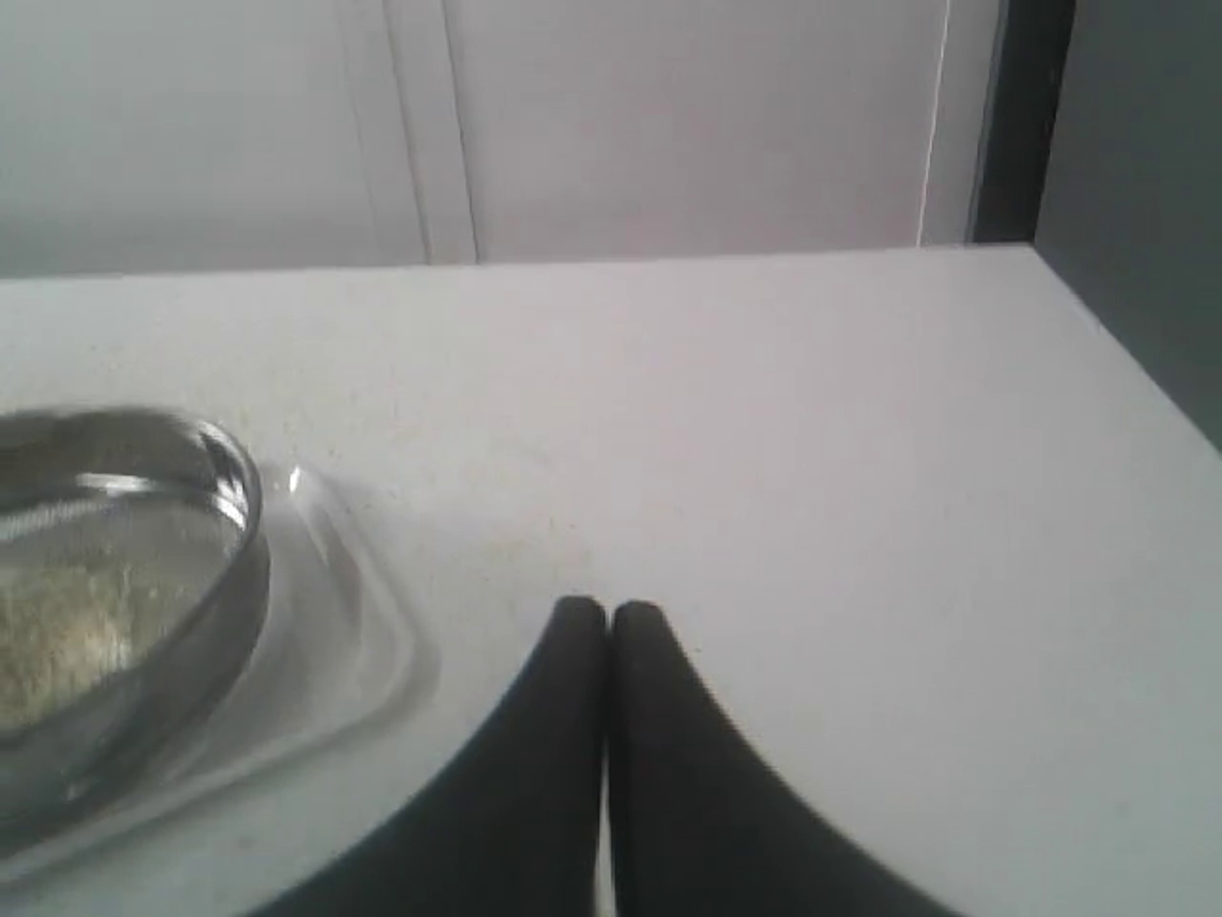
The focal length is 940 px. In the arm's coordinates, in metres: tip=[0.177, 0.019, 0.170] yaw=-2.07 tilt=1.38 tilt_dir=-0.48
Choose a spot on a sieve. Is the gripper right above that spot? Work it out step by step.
Sieve: pixel (134, 554)
Going straight down, the gripper lands: below the image
Offset right in the image: about -0.228 m
Offset up in the image: about 0.247 m
Image right, in the arm's axes = (cos(yaw), sin(yaw)) = (cos(-2.07), sin(-2.07)) = (-0.479, -0.878)
Image up, in the arm's axes = (-sin(yaw), cos(yaw)) = (0.878, -0.479)
Move = offset right * image right + offset up * image up = -0.228 * (-0.479, -0.878) + 0.247 * (0.878, -0.479) = (0.326, 0.082) m
New position = tip + move = (0.177, 0.019) + (0.326, 0.082) = (0.503, 0.101) m
Length of the move = sqrt(0.326^2 + 0.082^2) = 0.336 m
Lined up (within 0.02 m)? 0.336 >= 0.02, so no
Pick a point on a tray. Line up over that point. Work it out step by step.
Tray: pixel (354, 612)
Going straight down, the gripper lands: below the image
Offset right in the image: about -0.124 m
Offset up in the image: about 0.213 m
Image right, in the arm's axes = (cos(yaw), sin(yaw)) = (cos(-2.07), sin(-2.07)) = (-0.479, -0.878)
Image up, in the arm's axes = (-sin(yaw), cos(yaw)) = (0.878, -0.479)
Move = offset right * image right + offset up * image up = -0.124 * (-0.479, -0.878) + 0.213 * (0.878, -0.479) = (0.246, 0.007) m
New position = tip + move = (0.177, 0.019) + (0.246, 0.007) = (0.423, 0.026) m
Length of the move = sqrt(0.246^2 + 0.007^2) = 0.246 m
Lined up to begin with (within 0.02 m)? 0.246 >= 0.02, so no
